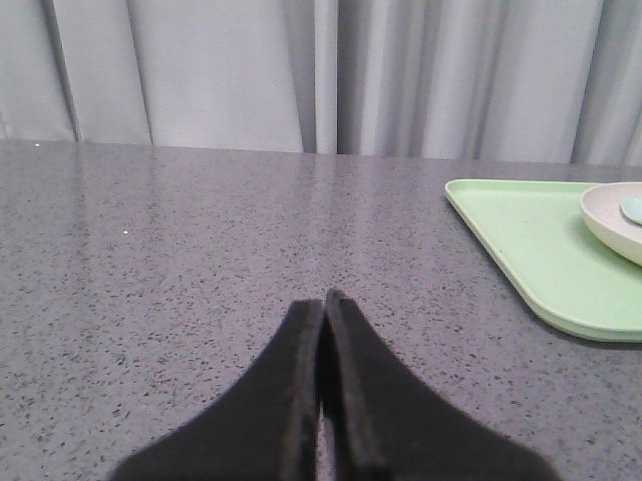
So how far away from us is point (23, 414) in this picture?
Depth: 20.9 cm.
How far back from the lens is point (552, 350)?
About 26.6 cm from the camera.
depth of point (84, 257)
The camera is 34.5 cm from point (84, 257).
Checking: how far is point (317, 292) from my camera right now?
The camera is 31.1 cm from point (317, 292).
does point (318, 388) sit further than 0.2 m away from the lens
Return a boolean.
False
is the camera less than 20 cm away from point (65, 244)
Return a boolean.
False
